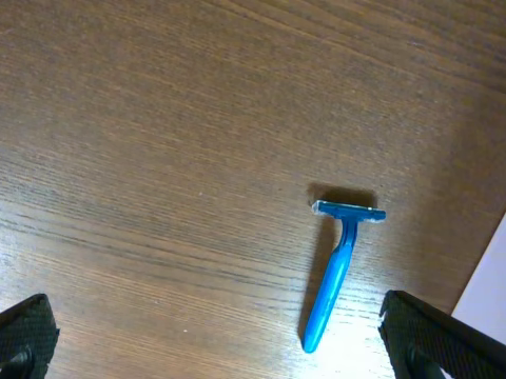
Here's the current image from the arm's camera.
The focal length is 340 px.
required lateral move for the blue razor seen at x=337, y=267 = right
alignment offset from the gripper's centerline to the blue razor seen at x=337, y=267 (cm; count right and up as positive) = [7.2, -6.4]
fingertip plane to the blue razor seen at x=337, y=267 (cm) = 9.8
